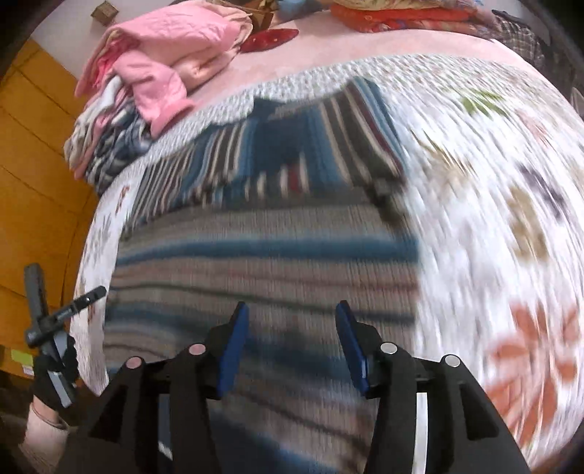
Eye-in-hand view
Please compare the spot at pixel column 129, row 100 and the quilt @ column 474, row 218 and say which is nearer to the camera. the quilt @ column 474, row 218
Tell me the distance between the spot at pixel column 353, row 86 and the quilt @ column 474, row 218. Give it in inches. 8.4 inches
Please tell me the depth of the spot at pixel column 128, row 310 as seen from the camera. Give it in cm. 29.6 centimeters
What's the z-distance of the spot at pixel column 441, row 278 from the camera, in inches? 6.4 inches
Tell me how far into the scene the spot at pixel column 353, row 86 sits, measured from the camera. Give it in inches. 8.9 inches
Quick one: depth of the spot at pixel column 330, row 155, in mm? 237 millimeters
